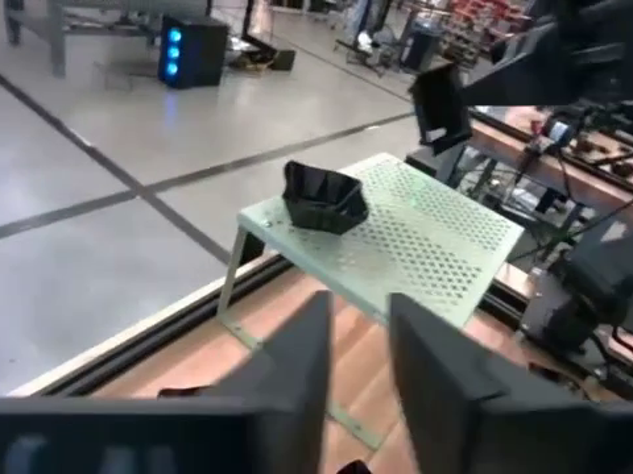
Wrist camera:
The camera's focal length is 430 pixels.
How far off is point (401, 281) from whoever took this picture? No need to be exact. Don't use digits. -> Thirty-nine centimetres
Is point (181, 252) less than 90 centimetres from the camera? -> No
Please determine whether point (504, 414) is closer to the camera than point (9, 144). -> Yes
